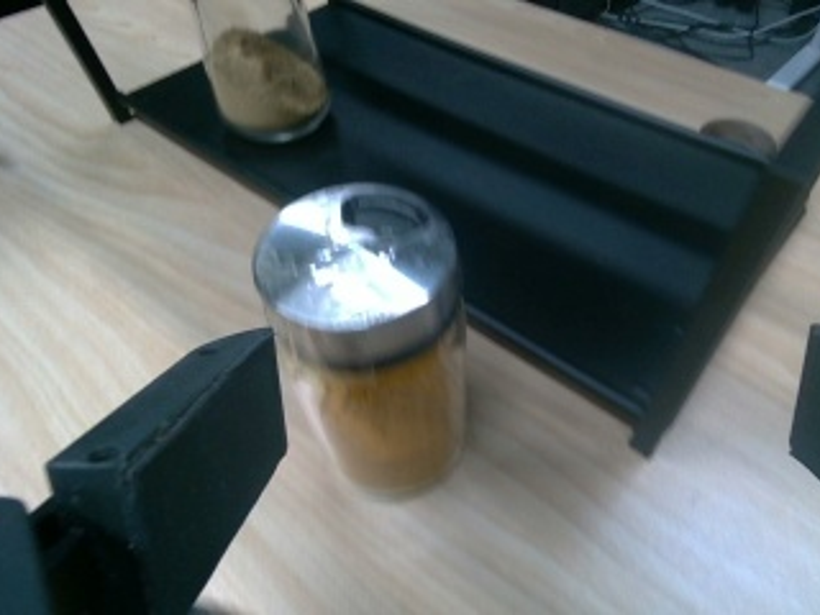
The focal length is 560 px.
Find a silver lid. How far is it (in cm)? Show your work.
Location: (357, 283)
Endpoints: (261, 298), (455, 249)
Size in the image = sqrt((455 - 261)^2 + (298 - 249)^2) = 200 px
Physical size: about 5.1 cm
Distance from the camera = focal length * physical size / size in the image = 560 * 5.1 / 200 = 14.3 cm
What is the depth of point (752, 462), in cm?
20.9
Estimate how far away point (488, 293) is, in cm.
25.2
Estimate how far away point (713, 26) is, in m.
2.080
